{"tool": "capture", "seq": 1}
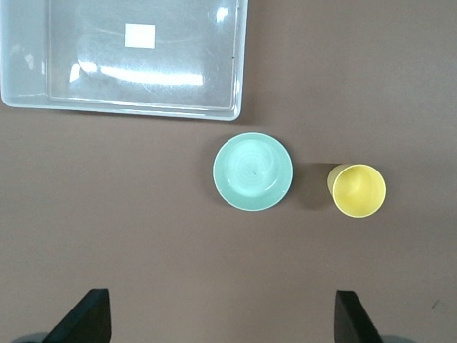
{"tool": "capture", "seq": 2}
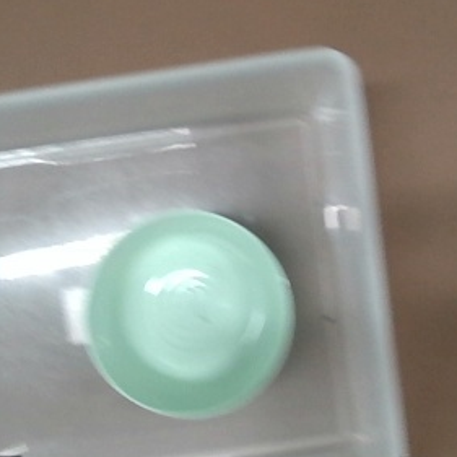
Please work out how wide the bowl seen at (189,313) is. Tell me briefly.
Close to 12.7cm.
